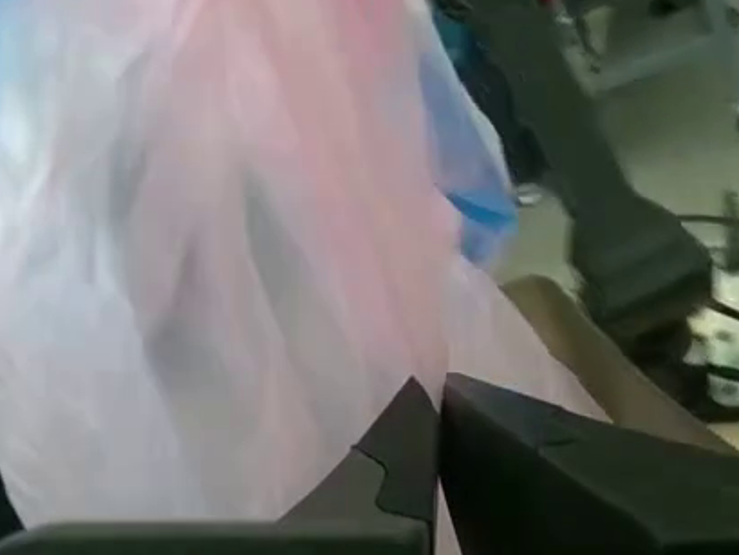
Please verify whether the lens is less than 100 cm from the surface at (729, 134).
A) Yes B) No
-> B
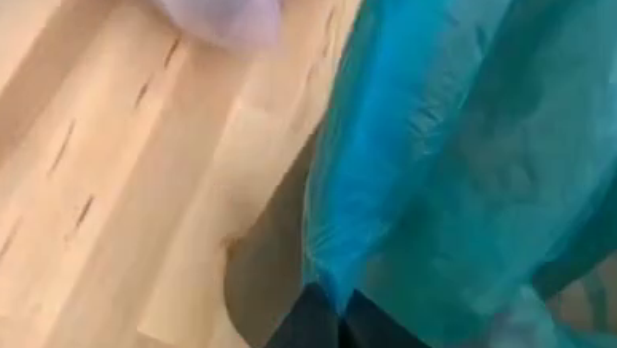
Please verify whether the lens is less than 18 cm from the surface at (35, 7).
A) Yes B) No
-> B
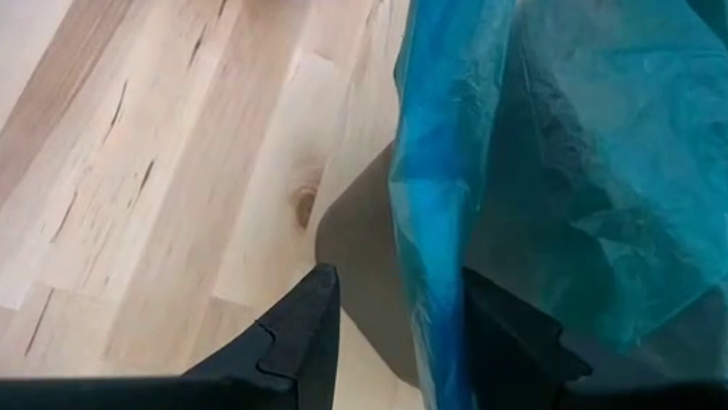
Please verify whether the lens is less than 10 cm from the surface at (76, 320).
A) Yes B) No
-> B
